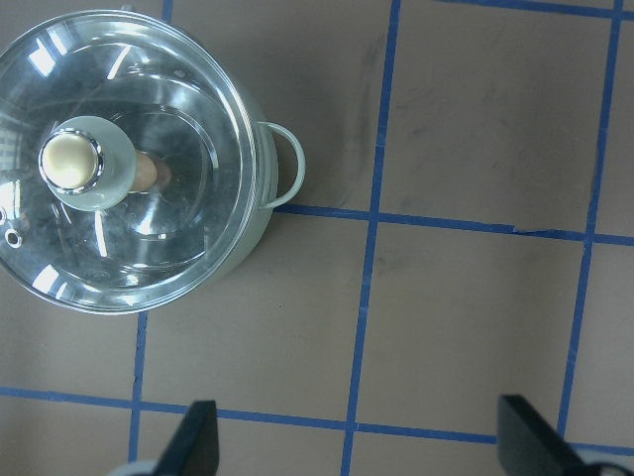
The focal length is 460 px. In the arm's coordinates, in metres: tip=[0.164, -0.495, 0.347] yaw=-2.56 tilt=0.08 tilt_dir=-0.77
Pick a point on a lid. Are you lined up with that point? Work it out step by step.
Lid: at (106, 91)
Where the gripper would land: (336, 284)
Gap right in the picture ≈ -0.215 m
Gap up in the picture ≈ 0.193 m
Picture right, in the arm's axes = (cos(yaw), sin(yaw)) = (cos(-2.56), sin(-2.56)) = (-0.836, -0.549)
Picture up, in the arm's axes = (-sin(yaw), cos(yaw)) = (0.549, -0.836)
Move = gap right · picture right + gap up · picture up = -0.215 · (-0.836, -0.549) + 0.193 · (0.549, -0.836) = (0.286, -0.043) m
Goal = tip + move = (0.164, -0.495) + (0.286, -0.043) = (0.450, -0.538) m
Distance to move = √(0.286² + (-0.043)²) = 0.289 m
Lined up (within 0.02 m)? 0.289 ≥ 0.02, so no
